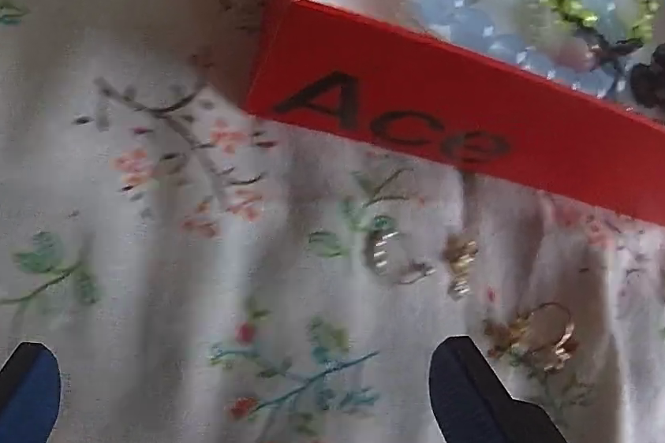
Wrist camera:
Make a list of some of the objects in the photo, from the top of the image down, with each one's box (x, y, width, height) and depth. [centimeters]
- gold earring: [365, 221, 70, 64]; 16.7 cm
- gold earring: [442, 234, 36, 66]; 17.3 cm
- gold earring: [484, 301, 94, 72]; 16.7 cm

